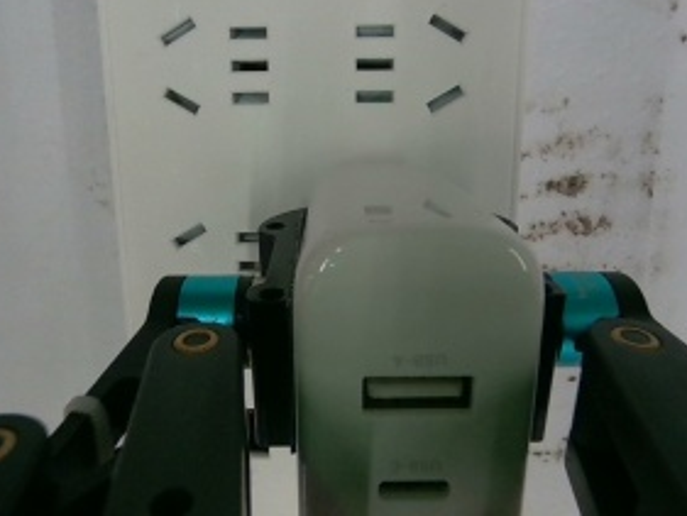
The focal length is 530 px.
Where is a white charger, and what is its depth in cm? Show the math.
Pixel: (414, 343)
Edge pixels: (294, 338), (541, 338)
Size in the image = 541 - 294 = 247 px
Real size ≈ 3.0 cm
Distance from the camera = focal length * real size / size in the image = 530 * 3.0 / 247 = 6.4 cm
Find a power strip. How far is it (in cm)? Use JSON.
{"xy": [311, 86], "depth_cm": 10.7}
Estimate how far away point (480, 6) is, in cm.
10.3
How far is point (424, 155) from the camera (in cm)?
11.1
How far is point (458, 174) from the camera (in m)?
0.11
